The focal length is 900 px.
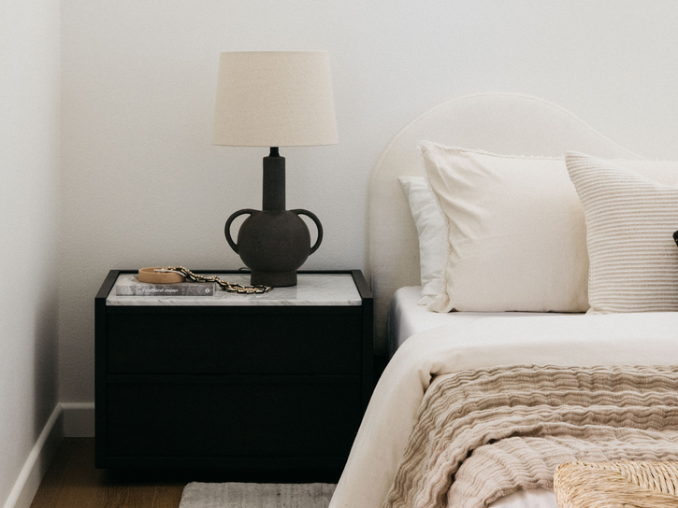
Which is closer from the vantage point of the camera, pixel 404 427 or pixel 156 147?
pixel 404 427

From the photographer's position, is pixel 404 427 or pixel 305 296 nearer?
pixel 404 427

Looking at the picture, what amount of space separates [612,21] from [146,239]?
5.16 ft

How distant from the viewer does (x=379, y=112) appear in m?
2.74

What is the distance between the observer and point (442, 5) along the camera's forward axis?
2.72 meters

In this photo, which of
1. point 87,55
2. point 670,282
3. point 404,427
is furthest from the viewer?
point 87,55

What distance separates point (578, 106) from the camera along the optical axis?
9.10 ft

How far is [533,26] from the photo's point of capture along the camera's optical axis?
2.74 metres

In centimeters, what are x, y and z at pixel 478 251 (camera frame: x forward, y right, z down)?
(237, 36, -1)

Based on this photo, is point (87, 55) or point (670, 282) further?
point (87, 55)

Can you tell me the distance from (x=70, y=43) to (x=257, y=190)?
710 mm

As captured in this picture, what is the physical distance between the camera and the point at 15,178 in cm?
207

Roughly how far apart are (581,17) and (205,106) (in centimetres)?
118

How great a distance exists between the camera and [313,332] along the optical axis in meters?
2.37

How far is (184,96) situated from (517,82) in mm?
1013

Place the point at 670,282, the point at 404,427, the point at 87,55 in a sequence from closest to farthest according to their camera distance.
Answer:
the point at 404,427 → the point at 670,282 → the point at 87,55

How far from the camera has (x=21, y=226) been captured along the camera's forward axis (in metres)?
2.15

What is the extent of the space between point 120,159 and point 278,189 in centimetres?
55

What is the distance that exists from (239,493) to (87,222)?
3.13 ft

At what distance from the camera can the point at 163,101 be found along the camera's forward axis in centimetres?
270

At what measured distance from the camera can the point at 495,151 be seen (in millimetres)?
2700

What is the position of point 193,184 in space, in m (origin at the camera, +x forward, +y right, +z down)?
(2.74, -0.45, -0.21)

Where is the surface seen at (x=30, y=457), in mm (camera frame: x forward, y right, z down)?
(2323, -797, 525)
